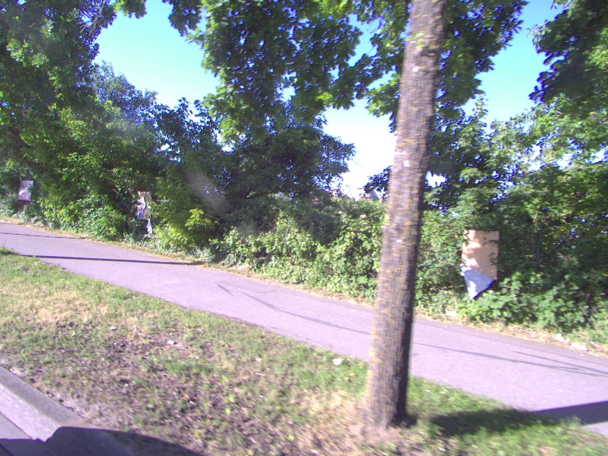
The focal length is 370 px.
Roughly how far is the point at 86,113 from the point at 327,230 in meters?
7.26

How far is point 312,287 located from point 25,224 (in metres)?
13.4

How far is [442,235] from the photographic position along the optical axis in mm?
7369

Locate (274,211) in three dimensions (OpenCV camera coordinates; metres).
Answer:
(-0.79, -0.43, 9.89)

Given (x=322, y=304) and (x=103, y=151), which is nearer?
(x=322, y=304)

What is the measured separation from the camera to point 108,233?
12.1 m

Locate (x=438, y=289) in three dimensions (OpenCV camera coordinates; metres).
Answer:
(2.64, 1.16, 7.44)

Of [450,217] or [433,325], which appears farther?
[450,217]

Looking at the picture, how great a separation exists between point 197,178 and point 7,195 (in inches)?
481

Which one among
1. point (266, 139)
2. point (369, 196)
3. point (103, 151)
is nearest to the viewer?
point (266, 139)

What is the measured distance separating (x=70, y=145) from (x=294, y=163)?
28.1 feet

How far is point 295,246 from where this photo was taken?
9005 millimetres

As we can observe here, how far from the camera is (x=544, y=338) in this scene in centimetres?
628

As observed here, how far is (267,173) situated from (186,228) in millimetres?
2930

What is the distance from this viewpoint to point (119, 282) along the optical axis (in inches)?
279

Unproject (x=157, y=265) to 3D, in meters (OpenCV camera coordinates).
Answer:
(-3.63, 0.91, 9.19)

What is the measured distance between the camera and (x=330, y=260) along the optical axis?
8179 mm

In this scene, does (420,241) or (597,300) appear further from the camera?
(597,300)

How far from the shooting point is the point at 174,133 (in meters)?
11.9

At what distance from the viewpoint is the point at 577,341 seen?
6.21m

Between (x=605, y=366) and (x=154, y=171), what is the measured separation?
1231 cm

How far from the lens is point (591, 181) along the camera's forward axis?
939 centimetres

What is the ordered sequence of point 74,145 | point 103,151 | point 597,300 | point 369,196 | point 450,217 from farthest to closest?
point 74,145 > point 103,151 > point 369,196 > point 450,217 > point 597,300
